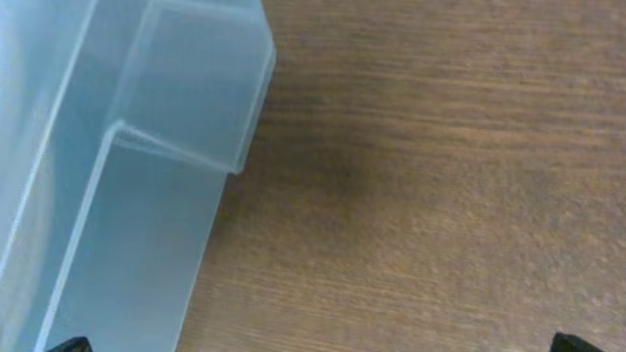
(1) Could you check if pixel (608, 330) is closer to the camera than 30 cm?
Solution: Yes
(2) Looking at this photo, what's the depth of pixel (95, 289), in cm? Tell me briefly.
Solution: Maybe 20.0 cm.
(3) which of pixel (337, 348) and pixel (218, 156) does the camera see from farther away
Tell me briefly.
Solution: pixel (218, 156)
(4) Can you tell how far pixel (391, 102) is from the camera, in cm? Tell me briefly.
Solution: Maybe 20.0 cm.
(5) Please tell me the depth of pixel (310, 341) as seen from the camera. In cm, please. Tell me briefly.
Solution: 18.3 cm, roughly.
